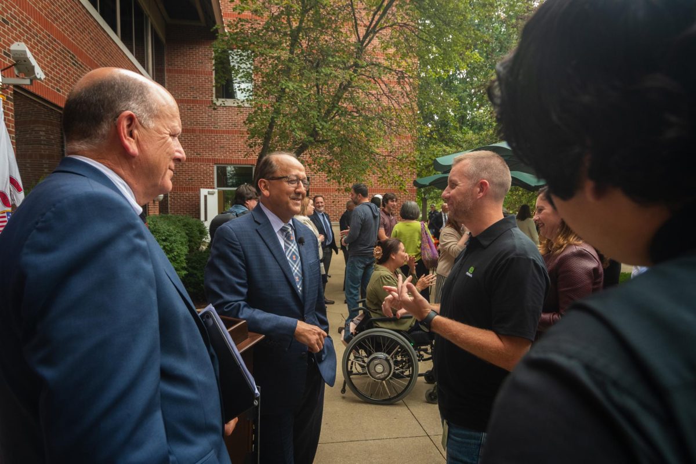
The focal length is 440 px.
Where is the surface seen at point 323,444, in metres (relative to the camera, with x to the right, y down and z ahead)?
(-0.22, 1.90, 3.94)

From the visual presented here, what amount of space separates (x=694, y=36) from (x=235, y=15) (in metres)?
19.5

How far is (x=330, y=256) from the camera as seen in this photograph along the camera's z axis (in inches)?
392

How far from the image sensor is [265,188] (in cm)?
285

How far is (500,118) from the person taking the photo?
76cm

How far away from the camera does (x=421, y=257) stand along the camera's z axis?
738cm

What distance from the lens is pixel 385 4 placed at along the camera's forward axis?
12.7 m

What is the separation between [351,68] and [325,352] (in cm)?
1033

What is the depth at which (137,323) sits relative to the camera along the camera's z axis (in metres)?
1.13

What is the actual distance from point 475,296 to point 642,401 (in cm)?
178

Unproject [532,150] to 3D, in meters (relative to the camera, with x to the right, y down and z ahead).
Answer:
(0.29, -0.13, 0.70)

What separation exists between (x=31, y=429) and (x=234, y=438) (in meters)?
0.97

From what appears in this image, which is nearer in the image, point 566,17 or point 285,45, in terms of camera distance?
point 566,17

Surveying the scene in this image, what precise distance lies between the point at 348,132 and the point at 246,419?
1023cm

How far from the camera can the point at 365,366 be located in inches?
186

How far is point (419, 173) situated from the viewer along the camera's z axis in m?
14.8

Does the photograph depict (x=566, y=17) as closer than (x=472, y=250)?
Yes

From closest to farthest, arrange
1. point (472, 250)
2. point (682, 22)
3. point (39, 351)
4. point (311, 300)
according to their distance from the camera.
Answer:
point (682, 22) < point (39, 351) < point (472, 250) < point (311, 300)

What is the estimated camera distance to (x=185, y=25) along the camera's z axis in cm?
1702

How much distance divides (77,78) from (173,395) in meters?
8.91

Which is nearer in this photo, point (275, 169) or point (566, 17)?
point (566, 17)

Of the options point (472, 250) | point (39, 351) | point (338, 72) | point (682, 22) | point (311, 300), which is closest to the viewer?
point (682, 22)

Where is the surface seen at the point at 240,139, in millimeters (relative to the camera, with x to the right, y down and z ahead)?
(-4391, -3776, 18016)
